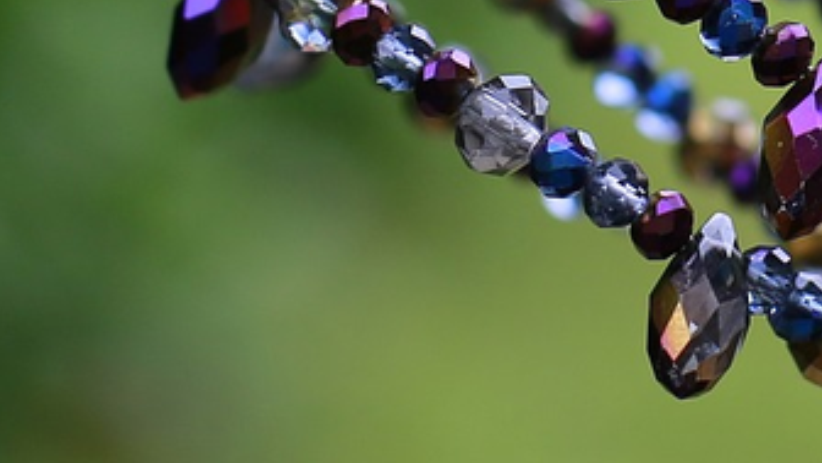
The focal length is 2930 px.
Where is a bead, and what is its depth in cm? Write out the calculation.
Position in the image: (698, 312)
Edges: (678, 395), (722, 214)
Span in pixels = sqrt((722 - 678)^2 + (395 - 214)^2) = 186 px
Real span: about 1.1 cm
Depth = focal length * real span / span in pixels = 2930 * 1.1 / 186 = 17.3 cm
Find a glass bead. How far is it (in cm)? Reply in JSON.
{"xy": [502, 126], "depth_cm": 17.8}
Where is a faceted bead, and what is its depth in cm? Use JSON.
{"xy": [810, 148], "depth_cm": 17.2}
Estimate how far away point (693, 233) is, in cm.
17.7
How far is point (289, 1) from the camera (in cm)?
18.4
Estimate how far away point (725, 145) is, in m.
0.228
